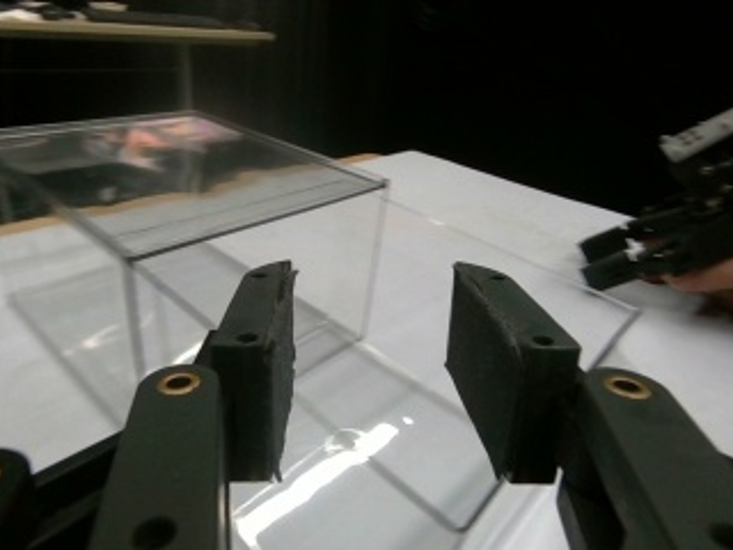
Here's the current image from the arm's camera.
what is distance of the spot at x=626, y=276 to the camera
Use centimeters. That's 41.7 centimeters.
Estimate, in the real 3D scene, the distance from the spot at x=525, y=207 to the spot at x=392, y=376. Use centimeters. It comes to 38.5 centimeters.
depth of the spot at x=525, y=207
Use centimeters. Its depth is about 61.9 centimeters.
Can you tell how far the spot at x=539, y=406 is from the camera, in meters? I'd estimate 0.076 meters.
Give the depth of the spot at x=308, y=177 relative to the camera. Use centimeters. Around 27.3 centimeters.
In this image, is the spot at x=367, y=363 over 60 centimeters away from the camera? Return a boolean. False
